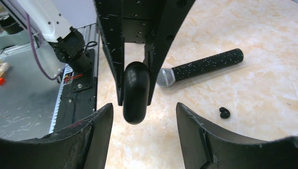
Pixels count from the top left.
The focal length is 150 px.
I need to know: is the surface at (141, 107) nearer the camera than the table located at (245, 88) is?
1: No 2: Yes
2
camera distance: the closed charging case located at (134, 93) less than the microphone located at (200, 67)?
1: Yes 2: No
1
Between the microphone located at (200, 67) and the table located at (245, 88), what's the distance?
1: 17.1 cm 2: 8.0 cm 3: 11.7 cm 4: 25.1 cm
3
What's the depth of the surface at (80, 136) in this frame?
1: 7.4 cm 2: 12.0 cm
1
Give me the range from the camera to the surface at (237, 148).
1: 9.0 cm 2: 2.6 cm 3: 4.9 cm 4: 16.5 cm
3
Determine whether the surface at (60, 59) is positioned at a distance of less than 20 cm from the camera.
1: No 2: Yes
1
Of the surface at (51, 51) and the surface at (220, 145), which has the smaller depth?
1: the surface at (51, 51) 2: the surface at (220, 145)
2
